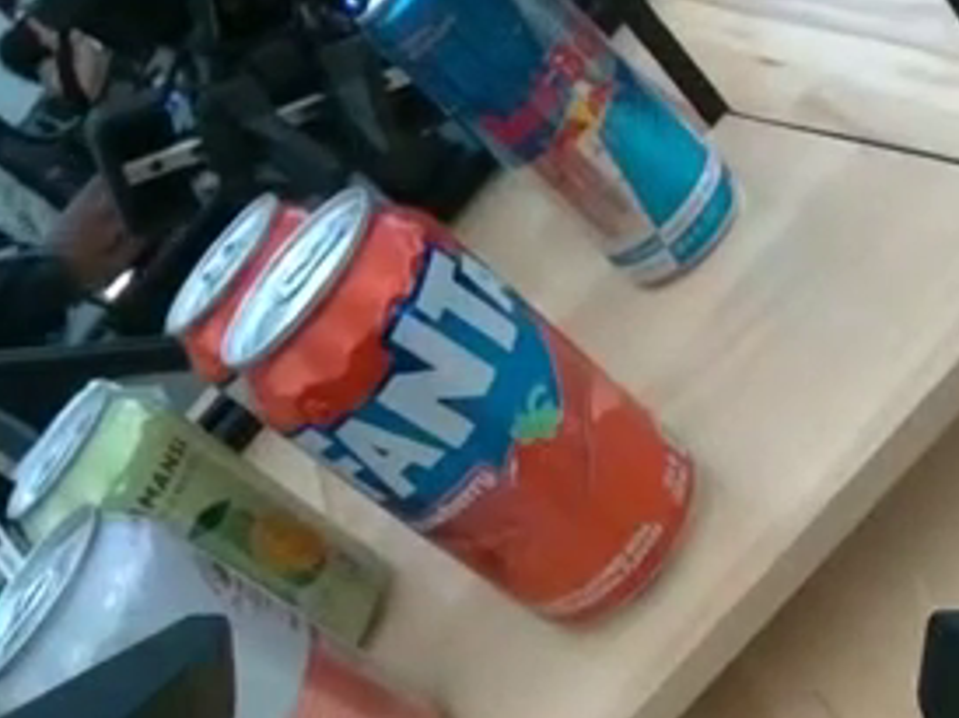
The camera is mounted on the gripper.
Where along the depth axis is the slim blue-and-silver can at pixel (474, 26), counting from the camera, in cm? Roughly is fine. 34 cm
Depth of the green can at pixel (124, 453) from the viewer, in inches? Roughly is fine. 14 in
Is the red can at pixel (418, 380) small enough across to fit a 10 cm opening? yes
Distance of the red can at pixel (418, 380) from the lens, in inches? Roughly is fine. 10 in
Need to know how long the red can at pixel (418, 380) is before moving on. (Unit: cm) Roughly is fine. 13 cm
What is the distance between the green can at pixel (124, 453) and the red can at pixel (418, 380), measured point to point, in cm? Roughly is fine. 14 cm
